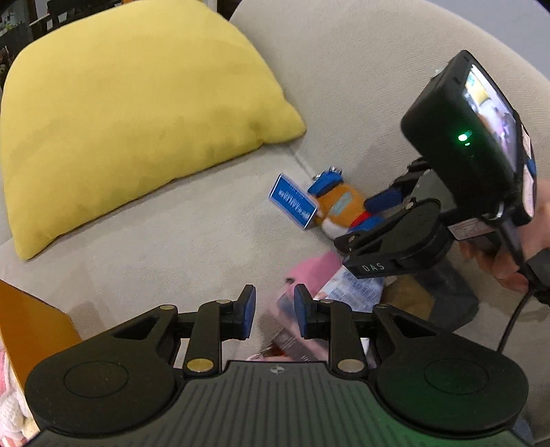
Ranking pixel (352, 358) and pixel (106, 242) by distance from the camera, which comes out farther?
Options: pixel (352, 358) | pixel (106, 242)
pixel (106, 242)

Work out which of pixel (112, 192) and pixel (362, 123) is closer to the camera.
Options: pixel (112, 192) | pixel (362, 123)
pixel (112, 192)

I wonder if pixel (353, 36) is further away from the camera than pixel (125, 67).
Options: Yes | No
Yes

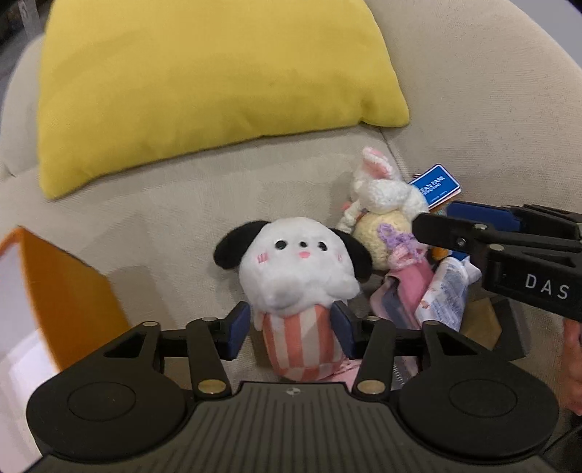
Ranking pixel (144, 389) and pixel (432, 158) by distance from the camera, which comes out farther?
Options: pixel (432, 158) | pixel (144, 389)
pixel (432, 158)

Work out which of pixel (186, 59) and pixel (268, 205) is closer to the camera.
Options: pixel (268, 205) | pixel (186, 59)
pixel (186, 59)

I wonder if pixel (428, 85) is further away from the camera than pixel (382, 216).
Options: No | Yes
Yes

